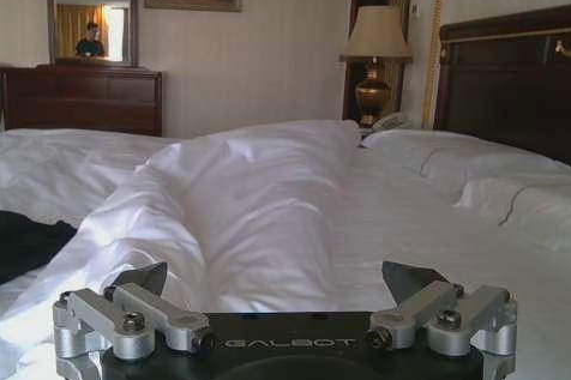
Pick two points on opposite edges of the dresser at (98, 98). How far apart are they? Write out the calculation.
Physical size ~ 113.8 cm
Opposite edges: (3, 94), (161, 101)
Apparent size = sqrt((161 - 3)**2 + (101 - 94)**2) = 158 px
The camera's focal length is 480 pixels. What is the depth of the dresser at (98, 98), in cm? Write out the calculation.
Depth = focal length * physical size / apparent size = 480 * 113.8 / 158 = 345.7 cm
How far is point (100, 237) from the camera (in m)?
0.572
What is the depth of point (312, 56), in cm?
406.3
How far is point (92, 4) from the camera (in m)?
3.761
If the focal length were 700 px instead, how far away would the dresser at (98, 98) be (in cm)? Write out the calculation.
Depth = focal length * physical size / apparent size = 700 * 113.8 / 158 = 504.2 cm
